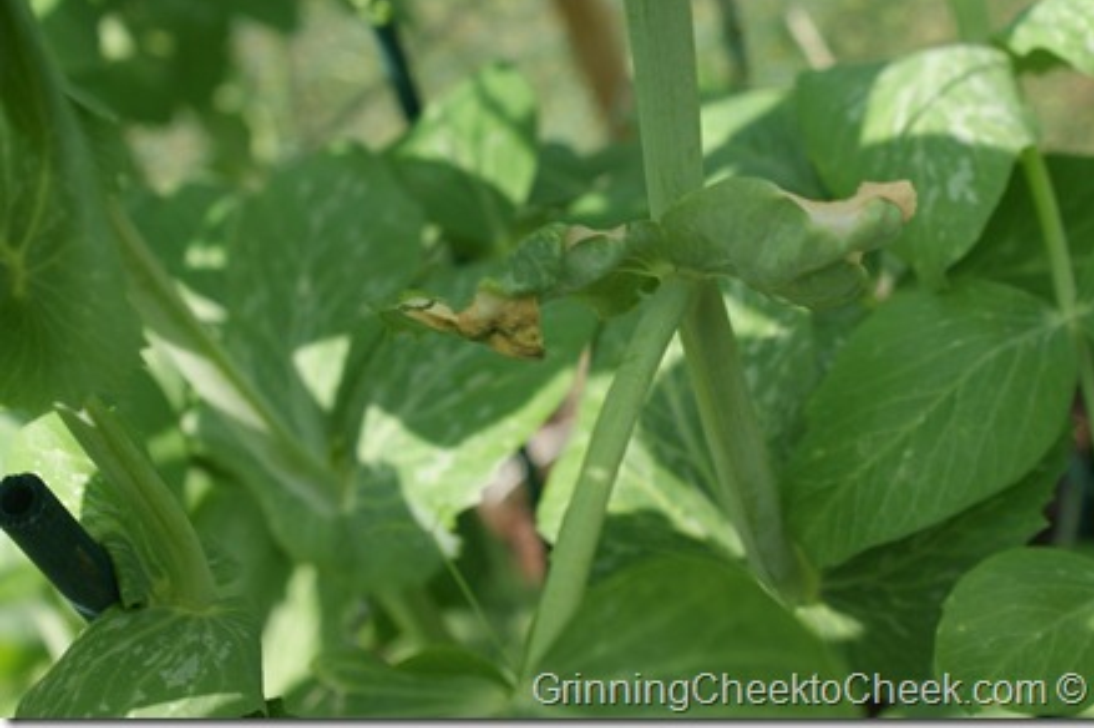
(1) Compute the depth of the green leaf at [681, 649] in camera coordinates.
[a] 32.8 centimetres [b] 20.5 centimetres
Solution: a
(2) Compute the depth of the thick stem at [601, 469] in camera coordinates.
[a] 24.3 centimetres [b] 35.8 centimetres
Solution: b
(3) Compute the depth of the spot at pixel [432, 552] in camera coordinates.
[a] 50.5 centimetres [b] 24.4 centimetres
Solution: a
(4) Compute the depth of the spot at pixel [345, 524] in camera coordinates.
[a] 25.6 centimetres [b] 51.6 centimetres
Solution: b
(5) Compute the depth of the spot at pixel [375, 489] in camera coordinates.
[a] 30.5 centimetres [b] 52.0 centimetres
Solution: b
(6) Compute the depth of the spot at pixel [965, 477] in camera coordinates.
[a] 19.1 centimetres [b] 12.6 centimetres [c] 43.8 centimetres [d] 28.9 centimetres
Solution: c
